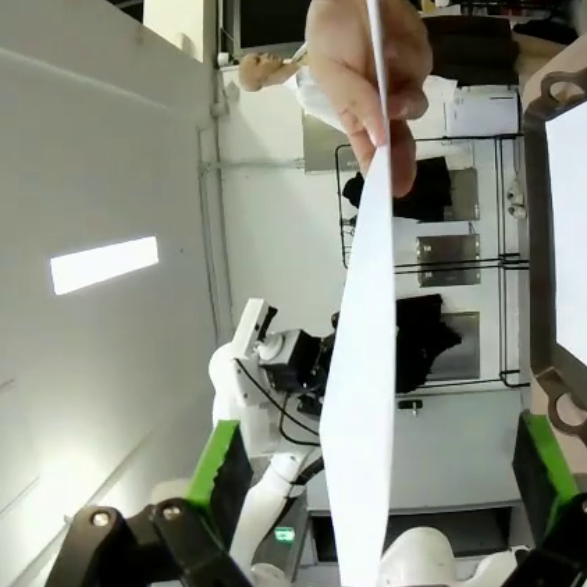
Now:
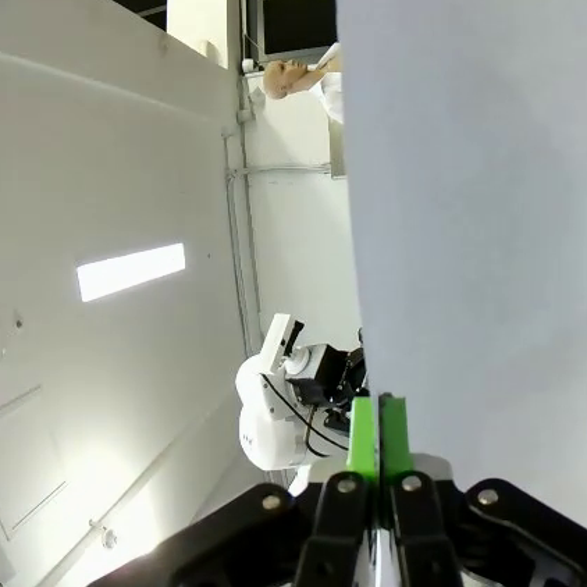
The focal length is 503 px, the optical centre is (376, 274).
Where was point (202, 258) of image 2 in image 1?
[175, 252]
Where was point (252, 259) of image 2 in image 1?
[225, 253]
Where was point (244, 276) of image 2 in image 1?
[216, 270]
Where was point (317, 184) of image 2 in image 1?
[290, 179]
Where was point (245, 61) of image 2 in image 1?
[220, 55]
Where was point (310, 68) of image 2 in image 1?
[286, 62]
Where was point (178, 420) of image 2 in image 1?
[151, 415]
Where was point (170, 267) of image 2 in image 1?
[143, 261]
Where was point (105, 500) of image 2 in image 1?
[79, 494]
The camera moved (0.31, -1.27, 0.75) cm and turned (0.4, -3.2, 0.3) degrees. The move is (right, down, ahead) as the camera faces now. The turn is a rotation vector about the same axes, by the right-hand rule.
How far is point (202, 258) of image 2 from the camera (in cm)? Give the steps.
Same point in image 1: (175, 252)
Lens distortion: too large to triangulate
Depth by eye ≈ 377.8 cm
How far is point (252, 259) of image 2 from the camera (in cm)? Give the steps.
Same point in image 1: (225, 253)
Lens distortion: small
Without the rotation = (225, 253) rotated by (-0.4, 3.2, -0.3) degrees = (255, 258)
Parallax in x = 255 - 252 = 3 px, too small to triangulate
Depth by eye ≈ 485.1 cm
